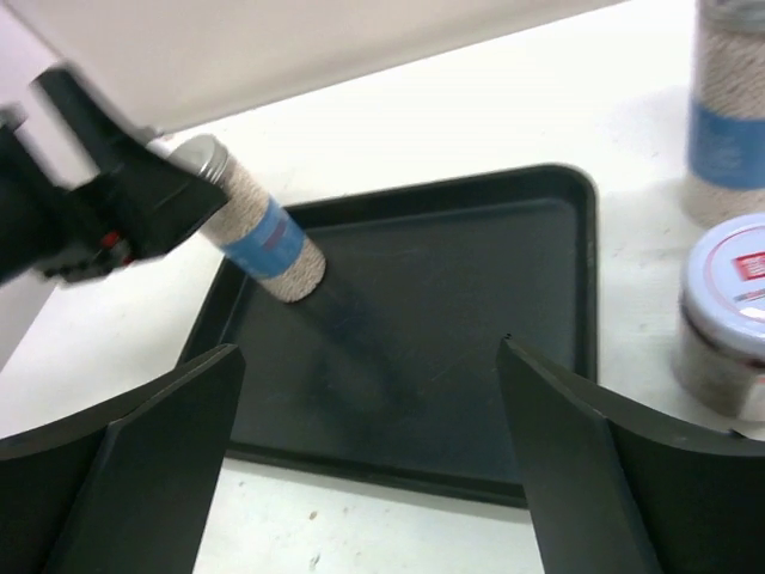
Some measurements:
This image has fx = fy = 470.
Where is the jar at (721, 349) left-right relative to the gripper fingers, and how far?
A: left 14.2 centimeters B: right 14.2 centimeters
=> B
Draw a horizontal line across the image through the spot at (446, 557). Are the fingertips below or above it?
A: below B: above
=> B
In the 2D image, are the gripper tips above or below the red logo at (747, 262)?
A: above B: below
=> B
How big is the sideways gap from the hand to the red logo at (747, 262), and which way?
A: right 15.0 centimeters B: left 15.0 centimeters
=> A
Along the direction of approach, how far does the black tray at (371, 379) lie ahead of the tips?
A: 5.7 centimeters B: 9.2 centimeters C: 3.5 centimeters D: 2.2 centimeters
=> B
